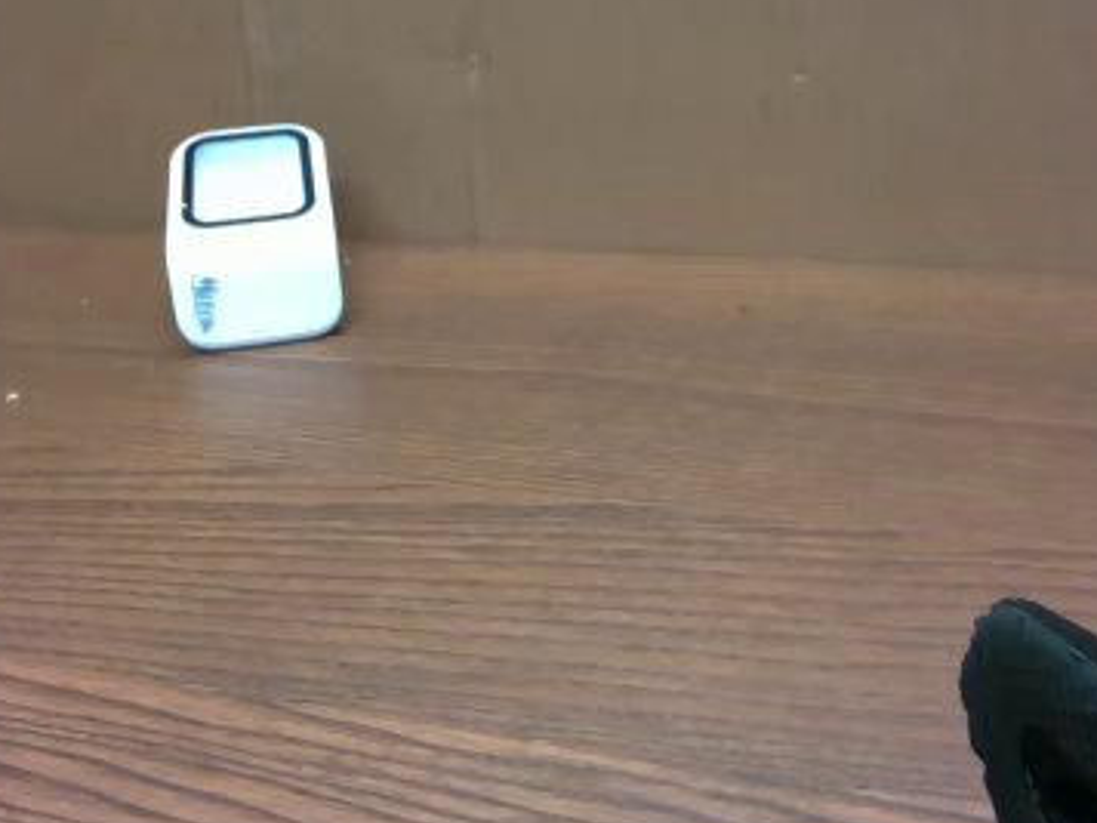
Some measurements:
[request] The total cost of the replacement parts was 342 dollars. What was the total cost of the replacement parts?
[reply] The replacement parts cost 342 dollars in total.
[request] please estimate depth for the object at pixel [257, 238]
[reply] approx. 52.7 cm
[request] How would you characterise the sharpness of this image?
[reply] The image is somewhat soft and blurry, with little fine detail.
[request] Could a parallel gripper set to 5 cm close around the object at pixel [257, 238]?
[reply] no
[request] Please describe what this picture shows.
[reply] A small white device with a dark-framed, rounded square panel stands on a brown wood-grain surface against a brownish backdrop, with a dark object visible at the lower right edge.
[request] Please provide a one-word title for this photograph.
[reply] Device
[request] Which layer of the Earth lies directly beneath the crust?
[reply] The mantle
